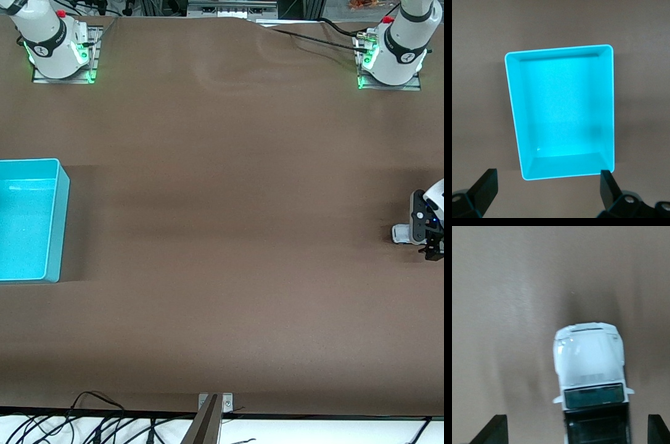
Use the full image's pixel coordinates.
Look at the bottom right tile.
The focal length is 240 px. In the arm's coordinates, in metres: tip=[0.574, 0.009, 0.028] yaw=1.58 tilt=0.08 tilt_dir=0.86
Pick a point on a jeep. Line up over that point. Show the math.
Jeep: pixel (590, 361)
Going straight down, the gripper lands at: (578, 419)
Gap right in the picture ~ 0.010 m
Gap up in the picture ~ 0.040 m
Picture right, in the arm's axes = (cos(yaw), sin(yaw)) = (cos(1.58), sin(1.58)) = (-0.009, 1.000)
Picture up, in the arm's axes = (-sin(yaw), cos(yaw)) = (-1.000, -0.009)
Move = gap right * picture right + gap up * picture up = 0.010 * (-0.009, 1.000) + 0.040 * (-1.000, -0.009) = (-0.040, 0.010) m
Goal = tip + move = (0.574, 0.009) + (-0.040, 0.010) = (0.534, 0.019) m
Length of the move = sqrt((-0.040)**2 + 0.010**2) = 0.041 m
Already lined up (within 0.02 m)? 0.041 >= 0.02, so no
